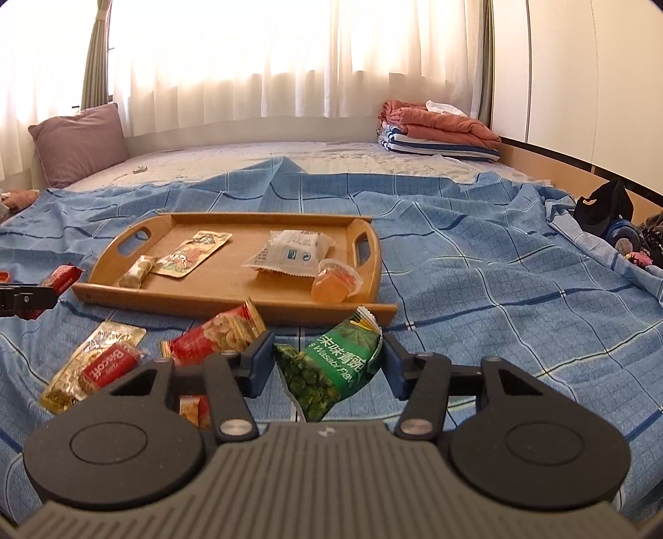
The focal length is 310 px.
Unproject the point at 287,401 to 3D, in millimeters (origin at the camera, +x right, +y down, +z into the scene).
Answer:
(-30, 101, 211)

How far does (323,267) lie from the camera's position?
0.312m

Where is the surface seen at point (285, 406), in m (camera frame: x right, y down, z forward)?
(-0.030, 0.103, 0.207)

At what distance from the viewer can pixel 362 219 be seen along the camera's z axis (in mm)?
496

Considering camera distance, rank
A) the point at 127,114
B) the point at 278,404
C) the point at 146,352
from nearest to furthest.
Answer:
1. the point at 278,404
2. the point at 146,352
3. the point at 127,114

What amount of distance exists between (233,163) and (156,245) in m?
0.738

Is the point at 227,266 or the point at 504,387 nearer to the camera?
the point at 504,387

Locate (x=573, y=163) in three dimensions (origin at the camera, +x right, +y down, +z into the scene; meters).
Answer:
(0.897, -0.367, 0.820)

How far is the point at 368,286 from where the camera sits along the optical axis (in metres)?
0.308

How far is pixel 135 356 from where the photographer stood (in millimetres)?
225

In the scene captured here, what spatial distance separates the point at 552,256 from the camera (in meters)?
0.377

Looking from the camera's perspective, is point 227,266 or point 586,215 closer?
point 227,266

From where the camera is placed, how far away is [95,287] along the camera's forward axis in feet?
0.940

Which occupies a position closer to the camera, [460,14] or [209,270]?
[209,270]

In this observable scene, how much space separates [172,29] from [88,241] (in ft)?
5.344

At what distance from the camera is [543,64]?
822 mm

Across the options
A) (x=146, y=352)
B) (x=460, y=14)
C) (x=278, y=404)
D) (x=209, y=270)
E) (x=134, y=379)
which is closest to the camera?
(x=134, y=379)

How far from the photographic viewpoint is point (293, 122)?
1.579 m

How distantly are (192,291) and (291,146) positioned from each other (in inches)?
49.60

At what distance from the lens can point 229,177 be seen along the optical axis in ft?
2.230

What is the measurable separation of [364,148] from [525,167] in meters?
0.768

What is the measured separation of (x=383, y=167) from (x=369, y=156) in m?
0.188

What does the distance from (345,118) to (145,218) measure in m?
1.366
